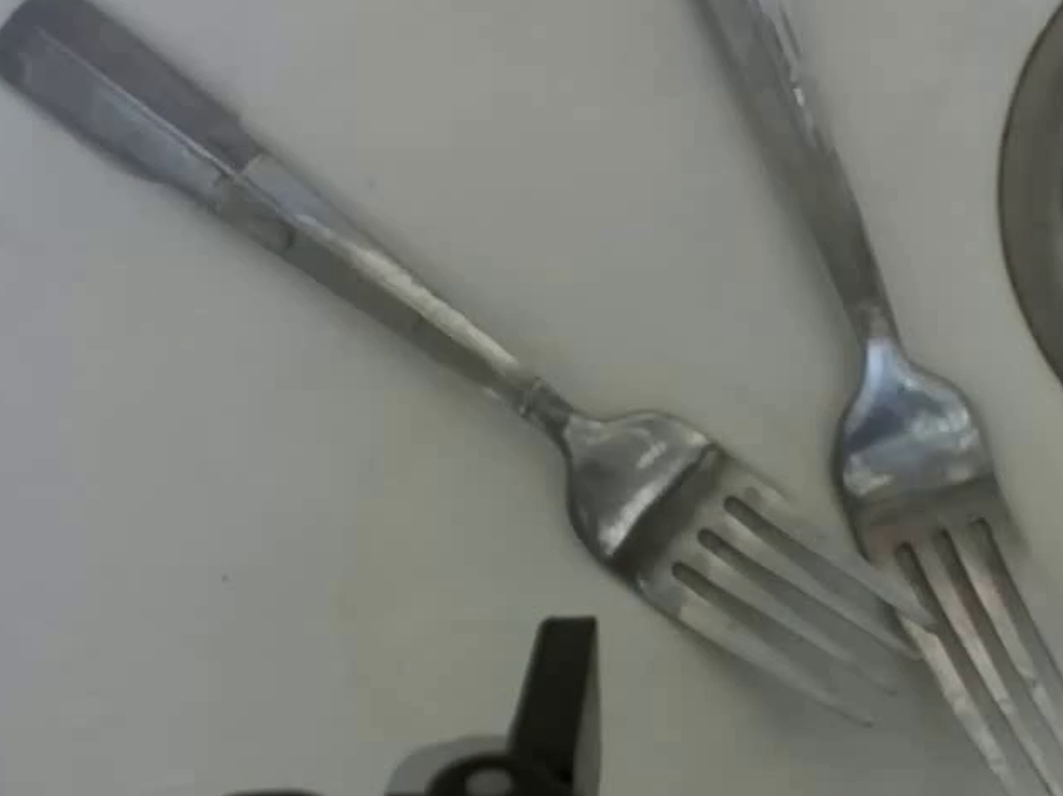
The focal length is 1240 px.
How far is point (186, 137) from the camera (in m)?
0.211
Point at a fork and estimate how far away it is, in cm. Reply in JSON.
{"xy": [685, 523], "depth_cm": 20.7}
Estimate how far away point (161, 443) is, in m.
0.208
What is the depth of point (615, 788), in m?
0.205
